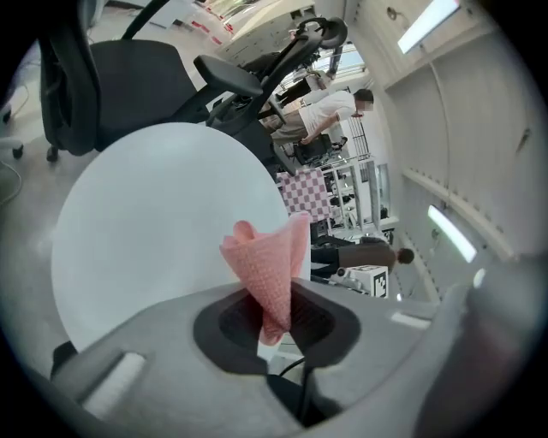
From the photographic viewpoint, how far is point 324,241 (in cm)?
182.0

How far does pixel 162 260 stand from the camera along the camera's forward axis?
107 mm

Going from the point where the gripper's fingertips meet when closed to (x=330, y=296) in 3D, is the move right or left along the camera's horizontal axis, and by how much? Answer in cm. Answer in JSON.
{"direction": "right", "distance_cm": 2.5}

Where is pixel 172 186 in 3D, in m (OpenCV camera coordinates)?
(-0.121, -0.037, 0.129)

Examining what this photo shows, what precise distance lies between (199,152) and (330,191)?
1.793 m

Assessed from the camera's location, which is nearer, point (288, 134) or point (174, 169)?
point (174, 169)

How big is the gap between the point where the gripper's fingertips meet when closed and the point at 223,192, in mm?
160

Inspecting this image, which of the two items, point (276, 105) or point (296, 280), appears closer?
point (296, 280)

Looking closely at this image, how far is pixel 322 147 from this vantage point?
8.467 ft

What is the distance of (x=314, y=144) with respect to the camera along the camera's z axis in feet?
8.426

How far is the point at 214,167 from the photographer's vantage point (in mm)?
193

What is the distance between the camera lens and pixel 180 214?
0.443 feet

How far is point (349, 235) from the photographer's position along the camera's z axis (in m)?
3.267

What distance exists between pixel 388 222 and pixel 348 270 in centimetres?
411.7

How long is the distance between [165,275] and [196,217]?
78mm

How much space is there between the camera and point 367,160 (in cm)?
213.6

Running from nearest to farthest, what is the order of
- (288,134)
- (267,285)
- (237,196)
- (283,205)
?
1. (267,285)
2. (237,196)
3. (283,205)
4. (288,134)

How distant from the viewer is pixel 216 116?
0.530 metres

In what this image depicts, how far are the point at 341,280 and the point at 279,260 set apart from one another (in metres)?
0.215

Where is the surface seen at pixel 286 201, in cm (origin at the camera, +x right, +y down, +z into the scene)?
(16.6, -20.5, 170.1)

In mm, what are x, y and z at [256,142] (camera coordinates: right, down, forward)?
(-115, -494, 785)

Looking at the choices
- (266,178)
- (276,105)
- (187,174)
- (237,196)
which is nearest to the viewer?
(187,174)

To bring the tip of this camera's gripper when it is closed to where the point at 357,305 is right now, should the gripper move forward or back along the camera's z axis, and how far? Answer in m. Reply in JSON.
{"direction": "back", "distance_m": 0.057}

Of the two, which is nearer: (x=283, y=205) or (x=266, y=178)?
(x=266, y=178)

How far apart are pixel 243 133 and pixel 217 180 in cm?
65.6

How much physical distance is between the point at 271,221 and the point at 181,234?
0.737 feet

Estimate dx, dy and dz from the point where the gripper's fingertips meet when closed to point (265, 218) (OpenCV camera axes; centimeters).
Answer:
(-2.9, -4.9, 19.9)
